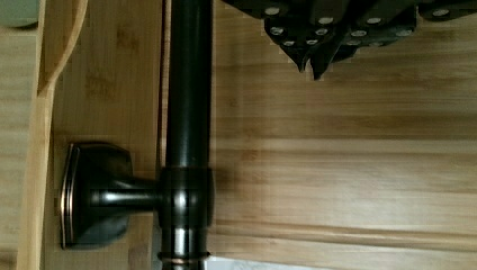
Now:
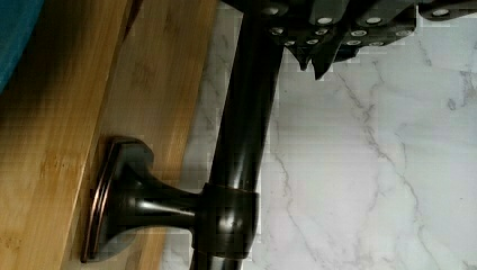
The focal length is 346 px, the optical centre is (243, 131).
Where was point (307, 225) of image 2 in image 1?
hidden
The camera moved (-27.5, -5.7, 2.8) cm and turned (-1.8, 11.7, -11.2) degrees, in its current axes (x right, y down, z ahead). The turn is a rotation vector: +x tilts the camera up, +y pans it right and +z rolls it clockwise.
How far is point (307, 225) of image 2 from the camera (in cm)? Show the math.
Same point in image 1: hidden, so can't triangulate
Depth by eye ≈ 26.1 cm
